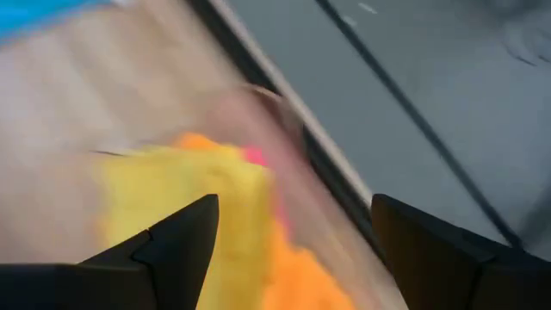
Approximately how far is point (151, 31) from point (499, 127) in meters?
1.821

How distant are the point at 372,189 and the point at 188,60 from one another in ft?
0.827

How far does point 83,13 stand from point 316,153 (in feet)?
0.929

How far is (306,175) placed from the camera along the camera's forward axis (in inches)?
11.69

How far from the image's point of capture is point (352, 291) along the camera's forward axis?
0.275 metres

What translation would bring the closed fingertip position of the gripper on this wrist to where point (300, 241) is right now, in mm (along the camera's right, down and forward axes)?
(17, 65, 166)

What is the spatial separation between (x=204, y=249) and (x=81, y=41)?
294 mm

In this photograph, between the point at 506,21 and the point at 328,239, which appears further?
the point at 506,21

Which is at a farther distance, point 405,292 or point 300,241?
point 300,241

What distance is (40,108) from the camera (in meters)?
0.253

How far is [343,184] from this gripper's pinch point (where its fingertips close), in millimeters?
200

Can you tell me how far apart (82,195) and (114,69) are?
128 millimetres

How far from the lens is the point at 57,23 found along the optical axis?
0.278 meters

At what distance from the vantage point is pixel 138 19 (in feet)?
0.985

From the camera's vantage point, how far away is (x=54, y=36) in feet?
0.896

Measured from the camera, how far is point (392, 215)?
9.2 centimetres

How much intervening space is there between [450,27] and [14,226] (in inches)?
81.90

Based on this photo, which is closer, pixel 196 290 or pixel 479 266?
pixel 479 266

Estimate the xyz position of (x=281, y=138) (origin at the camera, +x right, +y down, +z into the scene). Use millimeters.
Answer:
(8, -20, 302)

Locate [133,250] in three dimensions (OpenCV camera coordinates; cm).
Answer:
(-3.1, 2.1, 6.3)

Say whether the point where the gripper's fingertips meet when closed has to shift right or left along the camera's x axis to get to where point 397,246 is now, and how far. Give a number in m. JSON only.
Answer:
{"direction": "right", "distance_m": 0.029}

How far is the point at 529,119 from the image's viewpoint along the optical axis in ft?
5.187

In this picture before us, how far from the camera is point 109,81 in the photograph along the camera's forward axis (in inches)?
10.81

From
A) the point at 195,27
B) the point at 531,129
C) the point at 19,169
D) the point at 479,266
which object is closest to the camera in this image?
the point at 479,266

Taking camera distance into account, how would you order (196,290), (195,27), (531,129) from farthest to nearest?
1. (531,129)
2. (195,27)
3. (196,290)

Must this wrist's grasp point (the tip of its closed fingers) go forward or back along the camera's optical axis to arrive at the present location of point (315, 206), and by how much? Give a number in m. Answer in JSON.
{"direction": "forward", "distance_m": 0.181}

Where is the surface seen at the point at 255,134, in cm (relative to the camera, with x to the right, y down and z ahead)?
(-1.9, -2.3, 29.6)
